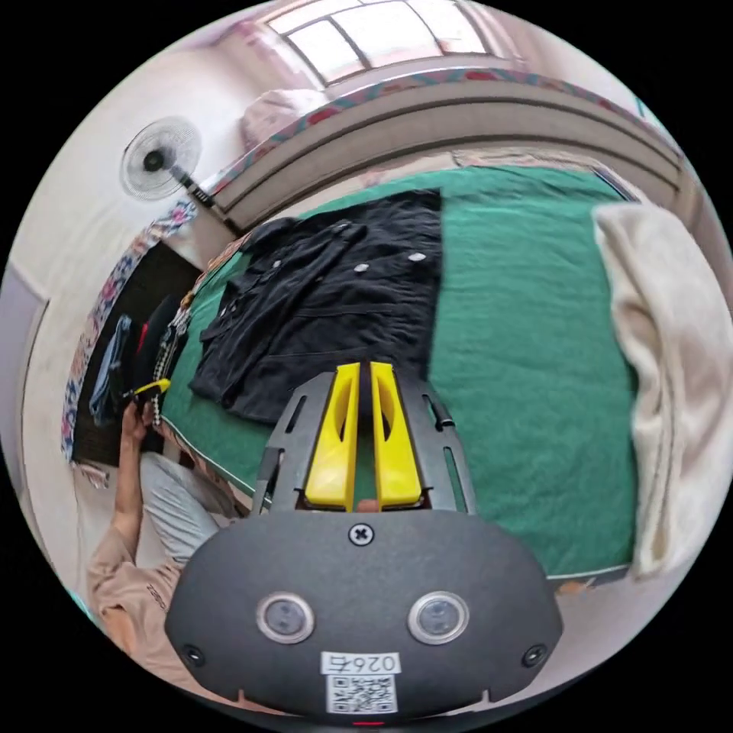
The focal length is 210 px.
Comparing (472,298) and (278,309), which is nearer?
(472,298)

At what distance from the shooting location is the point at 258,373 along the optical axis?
1.955 feet

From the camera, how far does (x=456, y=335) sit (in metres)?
0.386

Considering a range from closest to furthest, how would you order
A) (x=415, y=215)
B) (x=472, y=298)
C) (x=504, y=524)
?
(x=504, y=524) → (x=472, y=298) → (x=415, y=215)

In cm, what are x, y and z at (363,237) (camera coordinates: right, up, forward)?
(-0.1, 44.0, 61.0)

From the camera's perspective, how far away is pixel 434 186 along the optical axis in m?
0.576

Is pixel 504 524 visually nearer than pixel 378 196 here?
Yes

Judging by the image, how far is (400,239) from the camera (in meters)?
0.528

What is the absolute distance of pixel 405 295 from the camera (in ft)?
1.486

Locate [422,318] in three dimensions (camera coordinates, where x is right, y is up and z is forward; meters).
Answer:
(0.119, 0.115, 0.419)

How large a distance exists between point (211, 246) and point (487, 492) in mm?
3262

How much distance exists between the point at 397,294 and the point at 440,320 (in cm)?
12.1

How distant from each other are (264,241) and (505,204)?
1047mm

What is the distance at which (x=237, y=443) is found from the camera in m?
0.556

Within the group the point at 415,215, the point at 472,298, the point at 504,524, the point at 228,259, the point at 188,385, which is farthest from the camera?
the point at 228,259

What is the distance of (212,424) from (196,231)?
8.776 feet

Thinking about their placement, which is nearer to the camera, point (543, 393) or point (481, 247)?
point (543, 393)

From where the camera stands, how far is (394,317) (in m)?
0.445

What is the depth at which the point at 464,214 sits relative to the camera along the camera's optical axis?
1.565ft

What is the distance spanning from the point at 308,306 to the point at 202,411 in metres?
0.612

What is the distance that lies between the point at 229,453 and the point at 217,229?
3.010 m

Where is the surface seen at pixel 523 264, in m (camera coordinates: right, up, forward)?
(0.356, 0.245, 0.363)

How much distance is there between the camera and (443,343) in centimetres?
39.3
